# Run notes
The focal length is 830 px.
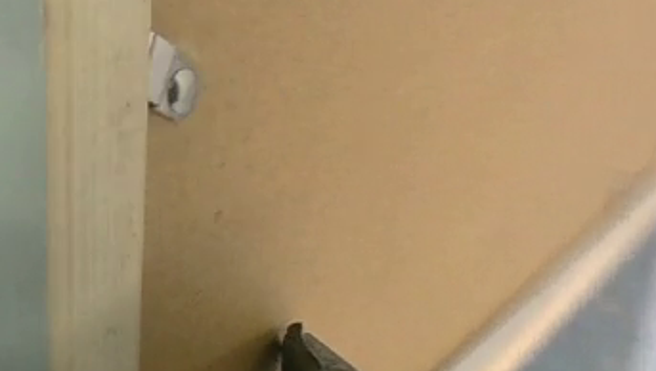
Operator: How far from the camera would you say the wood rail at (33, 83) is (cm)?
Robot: 8.3
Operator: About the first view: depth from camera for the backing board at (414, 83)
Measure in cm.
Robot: 18.9
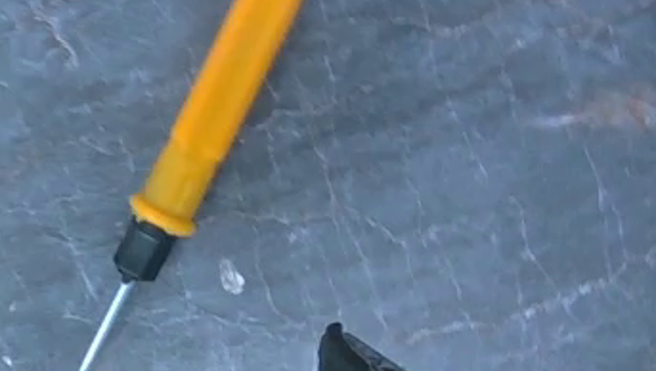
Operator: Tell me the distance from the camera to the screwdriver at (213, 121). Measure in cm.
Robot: 21.9
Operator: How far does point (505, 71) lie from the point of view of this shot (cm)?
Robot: 23.9
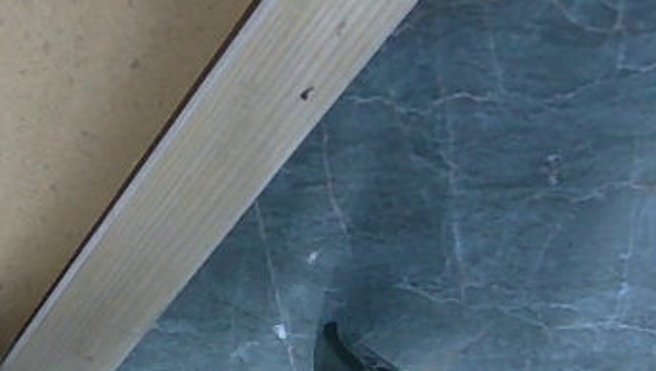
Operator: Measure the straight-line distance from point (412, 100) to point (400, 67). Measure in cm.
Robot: 0.6
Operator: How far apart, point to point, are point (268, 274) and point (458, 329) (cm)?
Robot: 3.5
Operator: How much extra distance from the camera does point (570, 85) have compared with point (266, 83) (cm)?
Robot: 2.3
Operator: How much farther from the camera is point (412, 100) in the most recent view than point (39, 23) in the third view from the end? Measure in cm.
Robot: 5.5
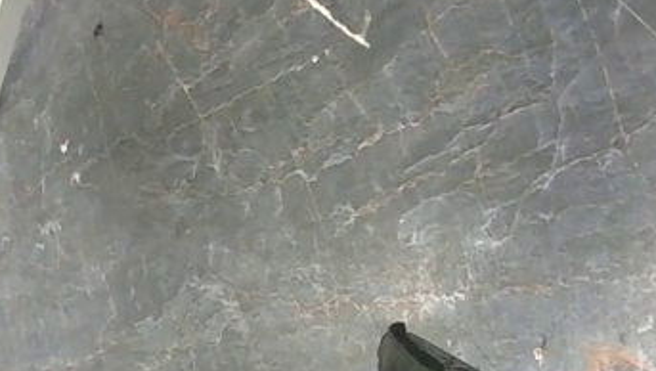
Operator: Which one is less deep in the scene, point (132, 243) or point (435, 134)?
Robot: point (435, 134)
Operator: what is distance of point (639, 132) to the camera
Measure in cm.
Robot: 24.4
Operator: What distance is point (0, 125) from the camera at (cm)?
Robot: 57.1
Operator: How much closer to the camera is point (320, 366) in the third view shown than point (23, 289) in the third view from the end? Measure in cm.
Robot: 8.5
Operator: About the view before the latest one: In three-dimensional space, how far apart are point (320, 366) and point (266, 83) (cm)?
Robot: 5.5
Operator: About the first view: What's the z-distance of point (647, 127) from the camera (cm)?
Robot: 37.4
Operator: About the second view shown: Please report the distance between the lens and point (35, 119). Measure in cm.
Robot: 22.2
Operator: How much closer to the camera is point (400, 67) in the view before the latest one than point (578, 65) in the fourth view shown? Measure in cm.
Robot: 12.2
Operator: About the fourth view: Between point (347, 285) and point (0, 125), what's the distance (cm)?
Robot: 35.7
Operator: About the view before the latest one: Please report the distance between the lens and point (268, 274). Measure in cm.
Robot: 14.7
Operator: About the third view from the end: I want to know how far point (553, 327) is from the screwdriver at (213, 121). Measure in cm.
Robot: 11.5
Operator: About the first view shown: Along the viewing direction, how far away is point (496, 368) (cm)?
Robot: 26.2
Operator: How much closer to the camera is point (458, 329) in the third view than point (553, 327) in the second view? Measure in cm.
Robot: 9.9
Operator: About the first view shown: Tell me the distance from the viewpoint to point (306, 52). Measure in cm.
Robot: 15.1
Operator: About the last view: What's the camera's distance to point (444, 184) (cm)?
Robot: 28.8
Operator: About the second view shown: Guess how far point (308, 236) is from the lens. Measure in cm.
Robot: 23.8
